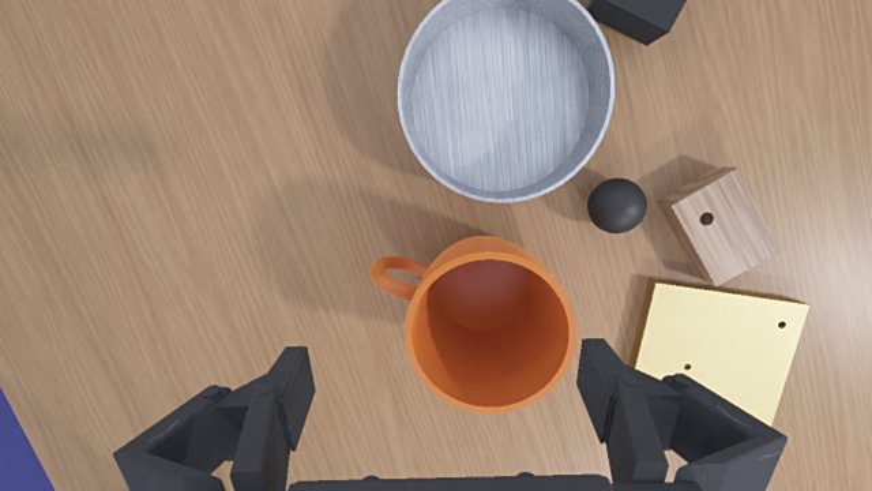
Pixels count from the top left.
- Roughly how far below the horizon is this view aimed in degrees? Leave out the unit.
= 78
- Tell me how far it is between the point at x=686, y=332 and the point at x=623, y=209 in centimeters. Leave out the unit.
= 12
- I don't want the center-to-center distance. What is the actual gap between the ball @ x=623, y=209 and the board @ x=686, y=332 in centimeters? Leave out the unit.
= 5
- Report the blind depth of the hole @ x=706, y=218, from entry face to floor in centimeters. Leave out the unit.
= 1
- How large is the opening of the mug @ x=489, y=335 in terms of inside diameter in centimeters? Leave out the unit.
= 9
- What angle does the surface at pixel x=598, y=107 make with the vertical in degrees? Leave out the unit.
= 2
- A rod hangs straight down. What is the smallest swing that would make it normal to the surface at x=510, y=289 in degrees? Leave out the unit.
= 0
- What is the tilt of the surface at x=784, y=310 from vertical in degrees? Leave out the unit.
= 90
